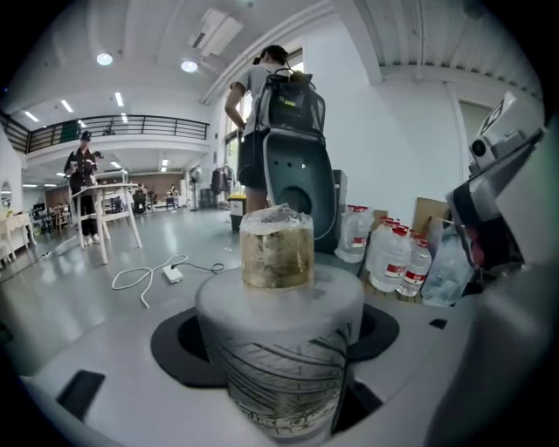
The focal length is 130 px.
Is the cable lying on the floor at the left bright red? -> No, it's white.
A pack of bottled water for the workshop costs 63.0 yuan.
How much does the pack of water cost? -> 63.0 yuan
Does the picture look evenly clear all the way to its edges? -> No, it has a fisheye distortion with dark corners, and the image looks a bit soft.
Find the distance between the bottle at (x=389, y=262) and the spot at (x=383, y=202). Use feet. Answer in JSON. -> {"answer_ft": 3.5}
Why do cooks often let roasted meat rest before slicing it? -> Resting helps the meat hold on to its juices when it is cut.
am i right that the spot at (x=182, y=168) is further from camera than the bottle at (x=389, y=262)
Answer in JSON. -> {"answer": true}
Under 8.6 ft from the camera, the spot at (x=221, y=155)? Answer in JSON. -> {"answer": false}
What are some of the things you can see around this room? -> People, a backpack, plastic bottles, a white table, a cable
